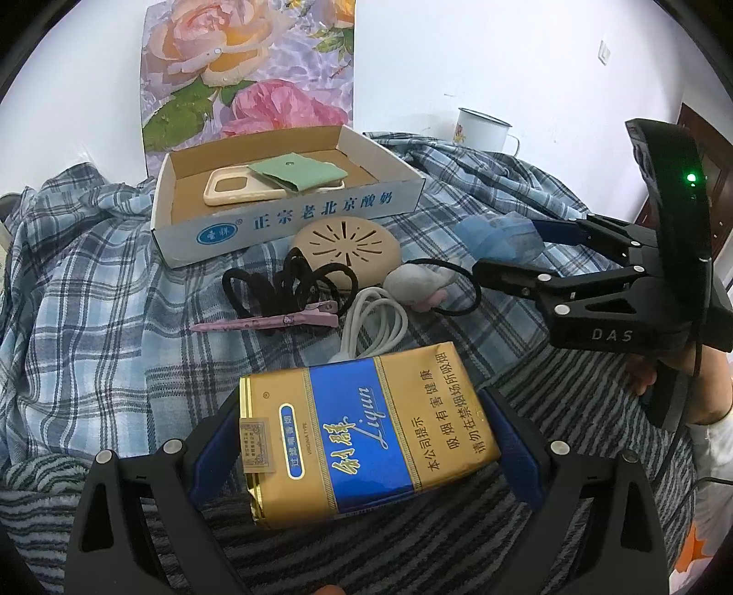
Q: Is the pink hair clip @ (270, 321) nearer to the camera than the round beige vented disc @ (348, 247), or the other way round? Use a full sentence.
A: Comparing the round beige vented disc @ (348, 247) and the pink hair clip @ (270, 321), the smaller distance from the camera belongs to the pink hair clip.
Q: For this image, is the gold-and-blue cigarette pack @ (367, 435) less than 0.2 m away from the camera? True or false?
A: True
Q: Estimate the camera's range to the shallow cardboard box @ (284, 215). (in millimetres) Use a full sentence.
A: The range from the camera to the shallow cardboard box @ (284, 215) is 197 mm.
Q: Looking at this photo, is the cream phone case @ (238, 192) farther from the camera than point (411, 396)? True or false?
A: True
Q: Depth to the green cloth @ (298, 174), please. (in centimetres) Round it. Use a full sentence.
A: Along the camera's viewing axis, the green cloth @ (298, 174) is 25 cm out.
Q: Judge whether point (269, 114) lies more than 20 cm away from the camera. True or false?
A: True
